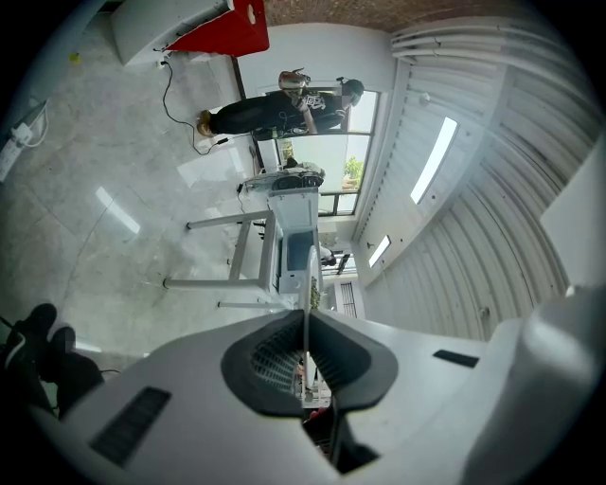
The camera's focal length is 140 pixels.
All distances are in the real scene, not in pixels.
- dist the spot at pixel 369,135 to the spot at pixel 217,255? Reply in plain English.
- Taking depth into account, the spot at pixel 369,135 and the spot at pixel 217,255 are 3.09 metres apart.
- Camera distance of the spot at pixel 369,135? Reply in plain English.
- From where the picture was taken, the spot at pixel 369,135 is about 2.20 metres away.
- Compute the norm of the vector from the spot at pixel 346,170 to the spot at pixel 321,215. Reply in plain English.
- The segment joining the spot at pixel 346,170 and the spot at pixel 321,215 has a length of 1.40 metres.
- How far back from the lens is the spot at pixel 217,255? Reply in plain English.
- In this image, the depth of the spot at pixel 217,255 is roughly 1.22 metres.
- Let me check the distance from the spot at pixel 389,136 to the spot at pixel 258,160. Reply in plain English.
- In the real scene, the spot at pixel 389,136 and the spot at pixel 258,160 are separated by 2.43 metres, point to point.
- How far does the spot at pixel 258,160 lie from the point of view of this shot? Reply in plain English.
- Looking through the camera, the spot at pixel 258,160 is about 2.51 metres away.
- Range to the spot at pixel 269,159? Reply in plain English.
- The spot at pixel 269,159 is at a depth of 2.52 metres.
